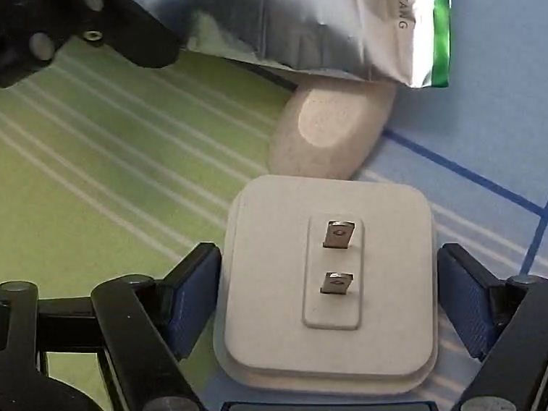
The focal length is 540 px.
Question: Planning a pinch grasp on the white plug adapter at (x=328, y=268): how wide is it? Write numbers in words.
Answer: Five centimetres

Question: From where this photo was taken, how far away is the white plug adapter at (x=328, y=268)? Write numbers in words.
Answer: Twelve centimetres

